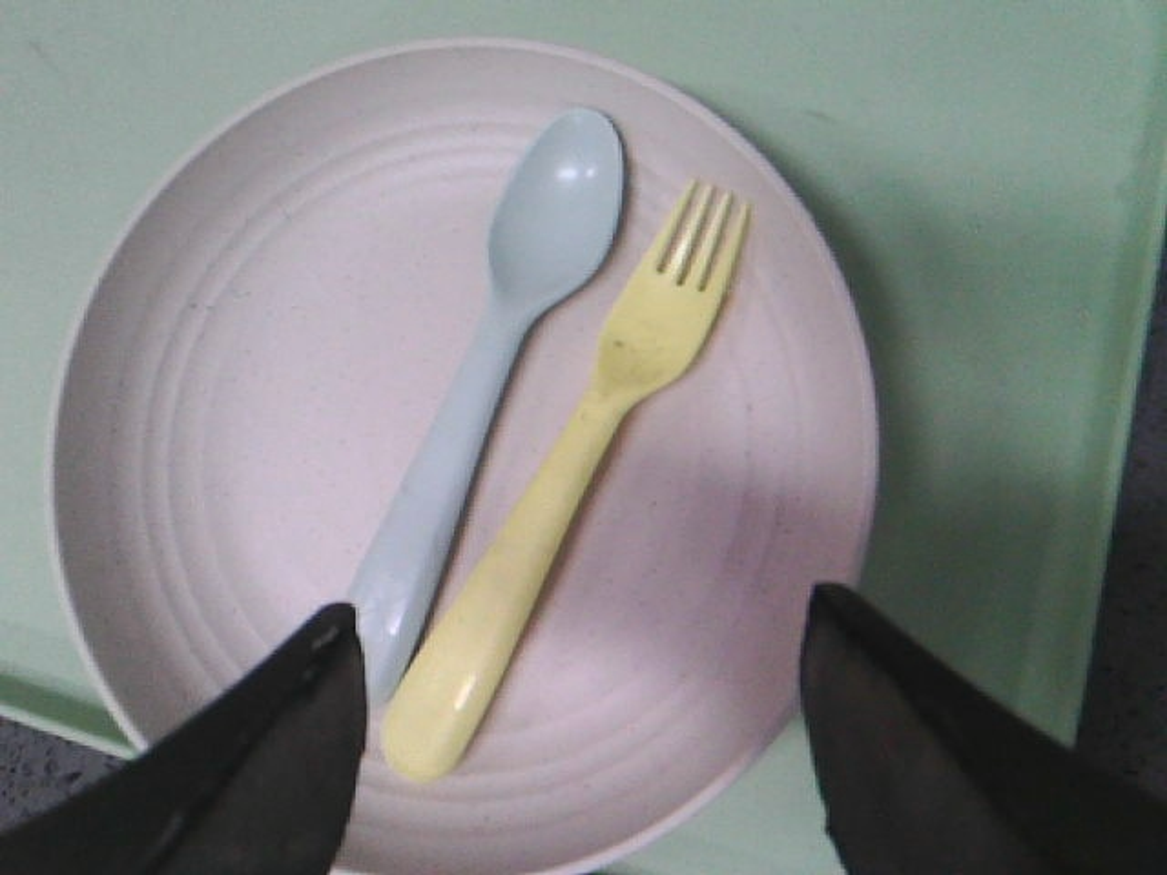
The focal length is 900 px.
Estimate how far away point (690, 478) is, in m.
0.225
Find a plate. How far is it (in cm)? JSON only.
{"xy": [274, 332], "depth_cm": 24.5}
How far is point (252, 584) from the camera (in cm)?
23.3
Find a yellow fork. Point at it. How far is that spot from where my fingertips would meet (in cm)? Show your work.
Where the fingertips would meet: at (600, 662), depth: about 11.7 cm
Yellow fork: at (662, 318), depth: about 22.4 cm
Forward = object depth - fingertip depth = 22.4 - 11.7 = 10.7 cm
Right of the fingertips: about 1.8 cm
Down from the fingertips: about -5.7 cm
Distance = sqrt(forward^2 + right^2 + down^2) = sqrt(10.7^2 + 1.8^2 + (-5.7)^2) = 12.3 cm
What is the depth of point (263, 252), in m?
0.246
